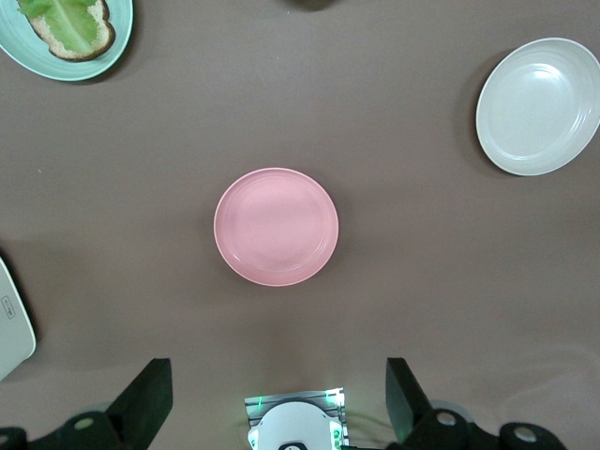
How far in front of the tool tip does the pink plate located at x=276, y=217 sit along the tool axis, ignoring sideways offset?
0.436 meters
Would the jaws have to travel up or down in the wrist-cam image to be aimed directly at the pink plate?
up
So is the pink plate left of the fingers, or right of them?
left
